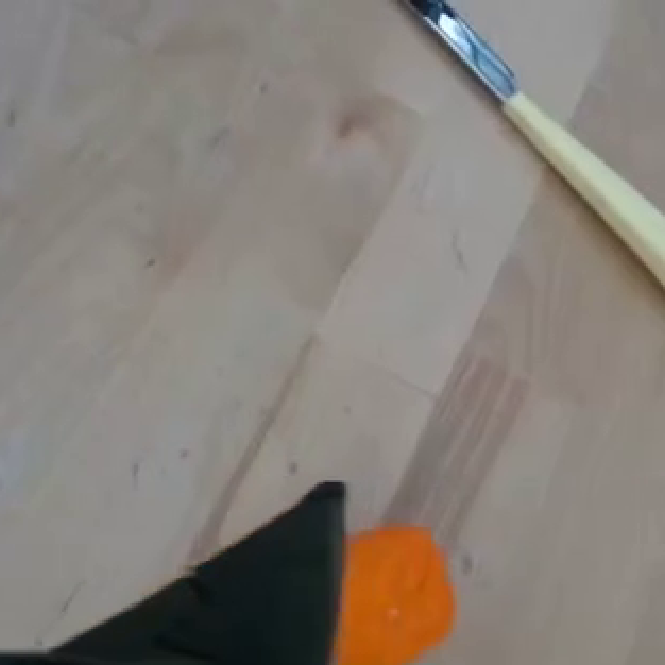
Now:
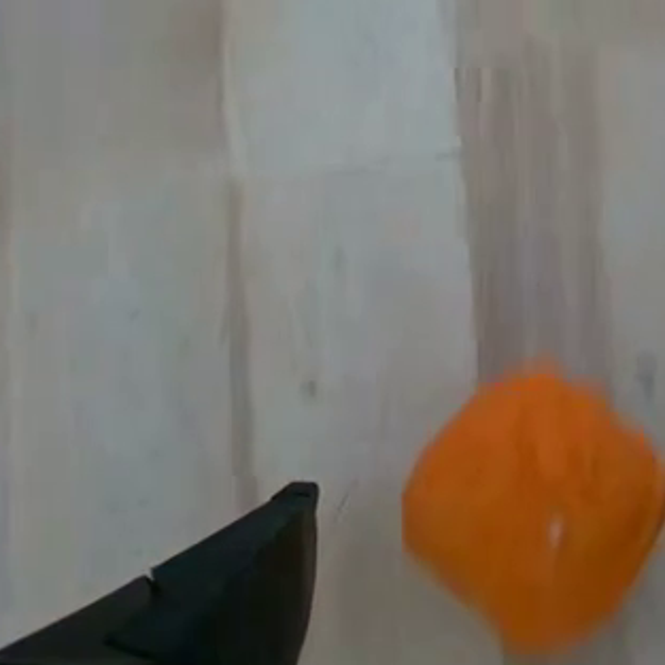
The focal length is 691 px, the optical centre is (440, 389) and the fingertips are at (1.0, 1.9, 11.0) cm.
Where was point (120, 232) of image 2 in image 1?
[236, 321]
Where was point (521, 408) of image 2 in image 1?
[406, 548]
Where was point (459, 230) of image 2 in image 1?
[414, 438]
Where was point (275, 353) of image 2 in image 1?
[284, 439]
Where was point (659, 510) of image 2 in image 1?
[446, 630]
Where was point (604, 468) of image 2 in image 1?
[431, 596]
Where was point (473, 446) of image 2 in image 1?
[374, 553]
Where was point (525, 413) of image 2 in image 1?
[408, 552]
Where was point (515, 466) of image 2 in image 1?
[390, 574]
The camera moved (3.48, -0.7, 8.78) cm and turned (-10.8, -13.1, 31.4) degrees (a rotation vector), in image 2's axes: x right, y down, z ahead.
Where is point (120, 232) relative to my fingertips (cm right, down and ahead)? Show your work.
Match in image 1: (236, 321)
Lens distortion: small
Without the rotation = (236, 321) rotated by (10.8, 13.1, -31.4) degrees = (350, 271)
Disparity in x = 350 - 120 = 230 px
Pixels from centre = 350 - 440 = -90 px
Depth = (focal length * move right - pixels from centre * move ahead) / disparity = (691 * 3.48 - (-90) * 8.78) / 230 = (2404.68 - (-790.2)) / 230 = 3194.88 / 230 = 13.9 cm
Right of the camera = (x - centre x) * depth / focal length = (120 - 440) * 13.9 / 691 = -6.4 cm
Down from the camera = (y - centre y) * depth / focal length = (232 - 389) * 13.9 / 691 = -3.2 cm
Offset = (right, down, depth) - fingertips = (-6.4, -3.2, 13.9) - (1.0, 1.9, 11.0) = (-7.4, -5.1, 2.9) cm
Between the fingers? no
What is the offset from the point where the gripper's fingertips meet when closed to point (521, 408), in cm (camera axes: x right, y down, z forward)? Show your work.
Match in image 1: (406, 548)
Lens distortion: small
Without the rotation = (406, 548) rotated by (10.8, 13.1, -31.4) degrees = (611, 375)
Disparity in x = 611 - 521 = 90 px
Pixels from centre = 611 - 440 = 171 px
Depth = (focal length * move right - pixels from centre * move ahead) / disparity = (691 * 3.48 - 171 * 8.78) / 90 = (2404.68 - 1501.38) / 90 = 903.3 / 90 = 10.0 cm
Right of the camera = (x - centre x) * depth / focal length = (521 - 440) * 10.0 / 691 = 1.2 cm
Down from the camera = (y - centre y) * depth / focal length = (408 - 389) * 10.0 / 691 = 0.3 cm
Offset = (right, down, depth) - fingertips = (1.2, 0.3, 10.0) - (1.0, 1.9, 11.0) = (0.2, -1.6, -1.0) cm
Between the fingers? no
